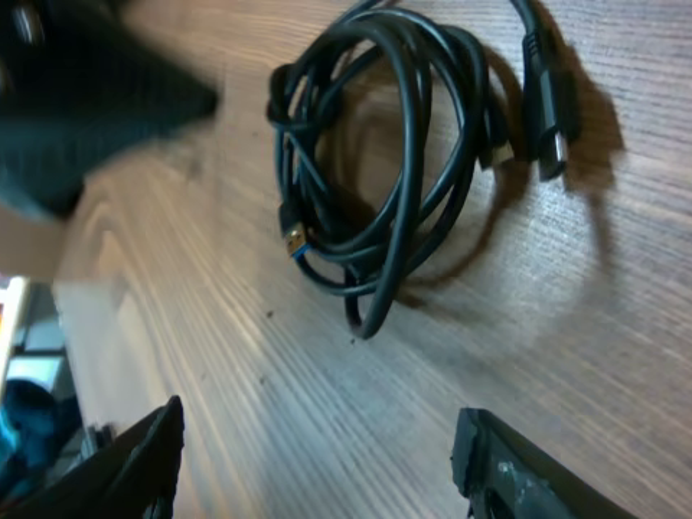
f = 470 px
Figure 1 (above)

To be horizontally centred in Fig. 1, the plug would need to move left.
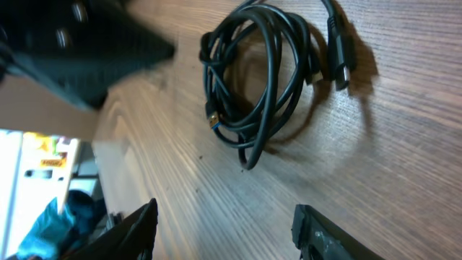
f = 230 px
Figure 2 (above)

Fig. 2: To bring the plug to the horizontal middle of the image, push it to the left.
